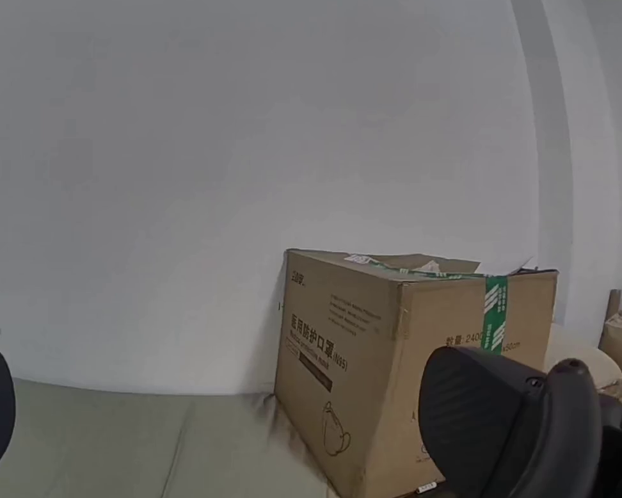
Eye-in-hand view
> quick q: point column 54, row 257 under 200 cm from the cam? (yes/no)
yes
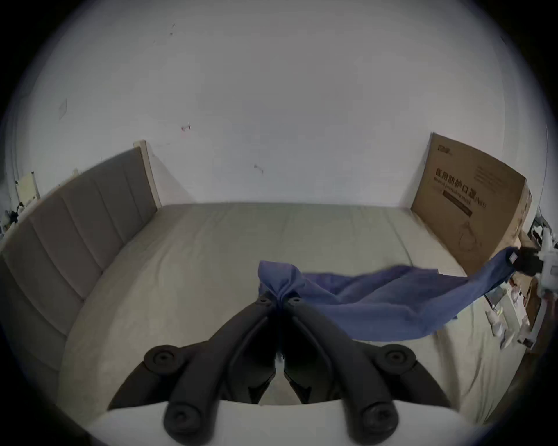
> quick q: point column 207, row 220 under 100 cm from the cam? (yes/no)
yes
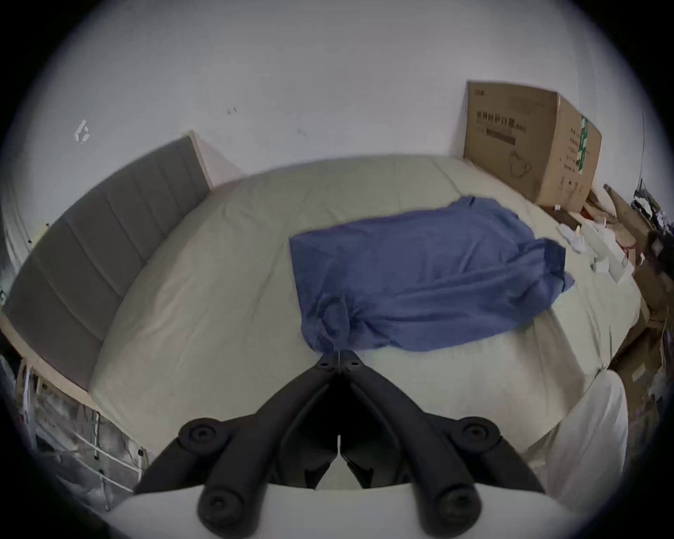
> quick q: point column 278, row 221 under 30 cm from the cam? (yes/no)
no
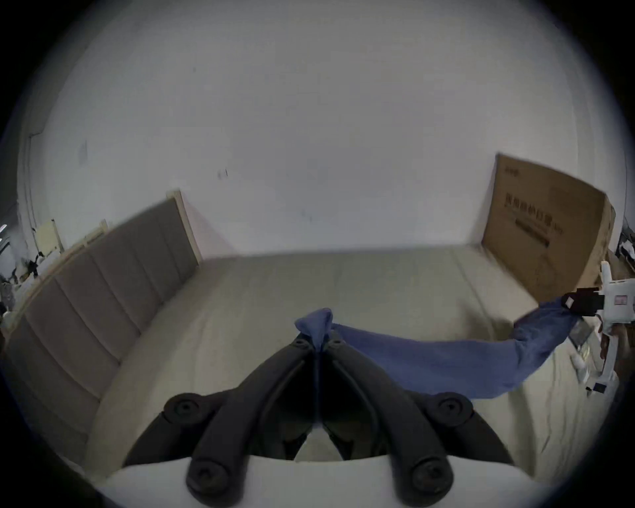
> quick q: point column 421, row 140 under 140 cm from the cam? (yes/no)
yes
